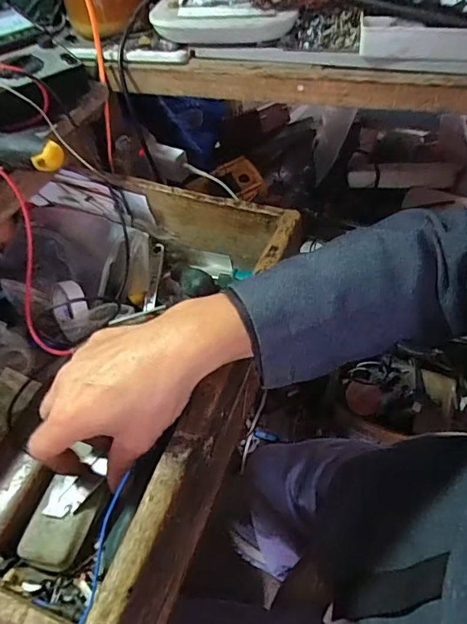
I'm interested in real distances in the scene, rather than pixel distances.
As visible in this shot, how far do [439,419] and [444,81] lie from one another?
1.948 feet

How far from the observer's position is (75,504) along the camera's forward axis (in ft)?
1.22

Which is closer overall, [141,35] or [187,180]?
[141,35]

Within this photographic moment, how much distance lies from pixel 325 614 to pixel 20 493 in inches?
11.49

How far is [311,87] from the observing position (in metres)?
0.48

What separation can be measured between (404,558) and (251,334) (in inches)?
9.63

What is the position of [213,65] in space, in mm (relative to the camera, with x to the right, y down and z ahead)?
(-22, -273, 508)

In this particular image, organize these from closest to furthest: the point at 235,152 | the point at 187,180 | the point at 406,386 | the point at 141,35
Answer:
the point at 141,35, the point at 187,180, the point at 406,386, the point at 235,152

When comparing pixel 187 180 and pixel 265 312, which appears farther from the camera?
pixel 187 180

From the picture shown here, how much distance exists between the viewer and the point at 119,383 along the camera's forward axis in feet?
1.02

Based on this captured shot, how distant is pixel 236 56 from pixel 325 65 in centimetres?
9.9

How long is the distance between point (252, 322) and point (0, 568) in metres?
0.27

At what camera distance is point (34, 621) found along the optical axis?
0.922 ft

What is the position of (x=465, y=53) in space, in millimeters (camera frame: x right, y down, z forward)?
(220, -245, 424)

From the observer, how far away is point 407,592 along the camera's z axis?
0.38m

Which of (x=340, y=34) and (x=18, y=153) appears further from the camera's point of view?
(x=340, y=34)

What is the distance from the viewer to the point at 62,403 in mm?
318

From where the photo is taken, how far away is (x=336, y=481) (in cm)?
53.1

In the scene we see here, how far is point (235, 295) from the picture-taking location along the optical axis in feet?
1.11

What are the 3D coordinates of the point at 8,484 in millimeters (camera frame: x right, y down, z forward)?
(-181, 138, 395)

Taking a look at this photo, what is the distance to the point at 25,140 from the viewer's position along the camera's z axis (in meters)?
0.40

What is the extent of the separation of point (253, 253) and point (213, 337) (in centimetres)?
23.8

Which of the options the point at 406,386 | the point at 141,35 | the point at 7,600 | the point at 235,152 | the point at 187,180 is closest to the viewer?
the point at 7,600
